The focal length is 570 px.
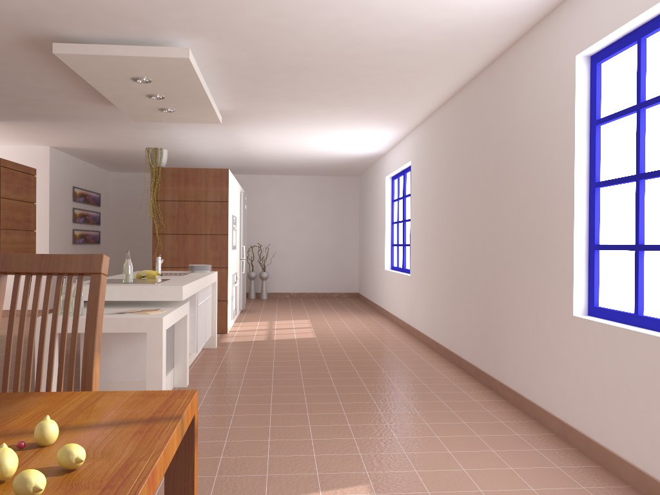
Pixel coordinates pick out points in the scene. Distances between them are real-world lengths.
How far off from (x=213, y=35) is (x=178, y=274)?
2446 mm

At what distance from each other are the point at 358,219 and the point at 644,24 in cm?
918

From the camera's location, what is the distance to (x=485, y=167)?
454cm

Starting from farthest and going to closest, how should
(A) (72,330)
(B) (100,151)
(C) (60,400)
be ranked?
1. (B) (100,151)
2. (A) (72,330)
3. (C) (60,400)

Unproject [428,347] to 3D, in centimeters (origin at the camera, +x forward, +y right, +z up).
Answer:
(613, 106, -107)

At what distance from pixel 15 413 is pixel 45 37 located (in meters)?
3.53

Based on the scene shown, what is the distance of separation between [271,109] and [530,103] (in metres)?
3.01

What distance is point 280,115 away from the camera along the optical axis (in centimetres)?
623

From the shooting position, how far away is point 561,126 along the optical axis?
10.9 ft

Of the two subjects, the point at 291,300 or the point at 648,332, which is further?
the point at 291,300

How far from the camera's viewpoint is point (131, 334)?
3.88 meters

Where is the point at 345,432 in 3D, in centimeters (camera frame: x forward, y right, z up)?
(333, 9, -107)

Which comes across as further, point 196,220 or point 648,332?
point 196,220

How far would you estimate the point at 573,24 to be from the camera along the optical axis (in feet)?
10.4

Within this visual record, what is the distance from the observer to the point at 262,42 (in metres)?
3.98

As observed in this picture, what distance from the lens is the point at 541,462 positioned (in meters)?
2.88

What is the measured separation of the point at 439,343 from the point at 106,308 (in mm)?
3284

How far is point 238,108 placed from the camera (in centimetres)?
594

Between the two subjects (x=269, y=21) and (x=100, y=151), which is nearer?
(x=269, y=21)

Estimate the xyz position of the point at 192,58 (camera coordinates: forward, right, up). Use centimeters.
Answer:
(404, -97, 133)

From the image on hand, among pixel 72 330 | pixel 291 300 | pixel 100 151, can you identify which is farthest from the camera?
pixel 291 300

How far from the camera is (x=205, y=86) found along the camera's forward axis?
4768 millimetres

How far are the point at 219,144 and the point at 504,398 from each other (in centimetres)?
550
